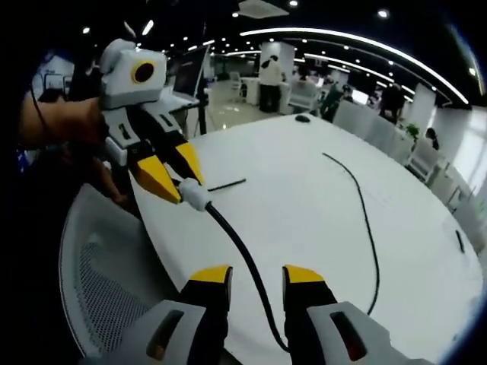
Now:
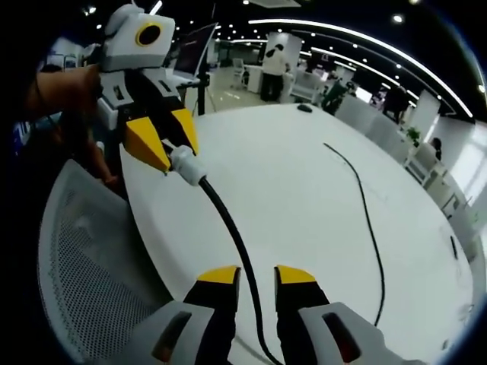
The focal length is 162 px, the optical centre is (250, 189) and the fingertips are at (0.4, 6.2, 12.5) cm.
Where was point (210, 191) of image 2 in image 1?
[216, 214]
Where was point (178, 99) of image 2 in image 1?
[180, 132]
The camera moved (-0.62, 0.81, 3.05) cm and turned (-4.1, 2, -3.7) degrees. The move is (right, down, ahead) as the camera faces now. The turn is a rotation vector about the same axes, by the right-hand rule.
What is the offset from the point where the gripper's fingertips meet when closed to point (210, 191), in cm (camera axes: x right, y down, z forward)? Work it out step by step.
Same point in image 1: (216, 214)
Lens distortion: small
Corrected for the turn = (216, 214) rotated by (4.1, -2, 3.7) degrees = (209, 200)
Disparity in y = 200 - 191 = 9 px, too small to triangulate
Estimated depth ≈ 10.7 cm
Right of the camera = (x - centre x) * depth / focal length = (210 - 250) * 10.7 / 162 = -2.6 cm
Down from the camera = (y - centre y) * depth / focal length = (191 - 189) * 10.7 / 162 = 0.1 cm
From the fingertips = (right, down, depth) - fingertips = (-2.6, 0.1, 10.7) - (0.4, 6.2, 12.5) = (-3.0, -6.1, -1.8) cm
Between the fingers? no
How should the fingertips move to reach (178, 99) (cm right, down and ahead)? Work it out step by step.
Same point in image 1: (180, 132)
Lens distortion: too large to triangulate
Estimated depth ≈ 13.1 cm
Right of the camera ≈ -7.2 cm
Down from the camera ≈ -9.0 cm
From the fingertips = (right, down, depth) - fingertips = (-7.2, -9.0, 13.1) - (0.4, 6.2, 12.5) = (-7.6, -15.2, 0.6) cm
Between the fingers? no
